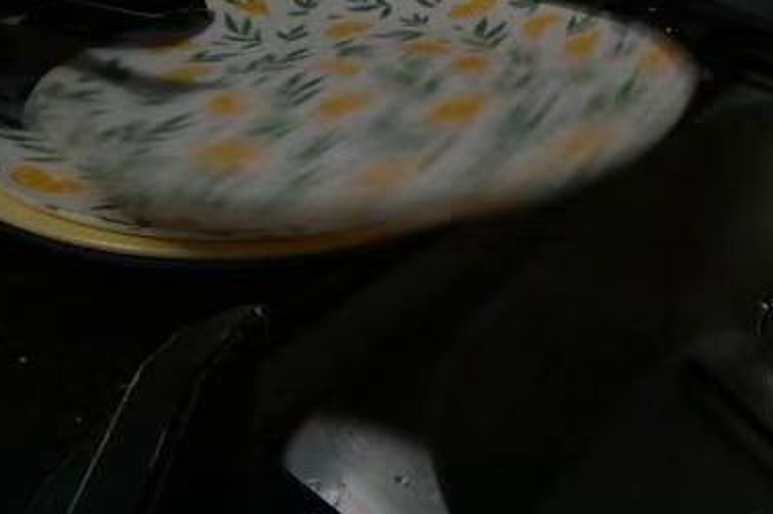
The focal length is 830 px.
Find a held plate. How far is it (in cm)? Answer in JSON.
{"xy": [349, 107], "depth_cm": 25.2}
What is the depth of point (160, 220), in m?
0.198
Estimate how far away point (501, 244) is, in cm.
26.8
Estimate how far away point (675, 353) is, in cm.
44.3
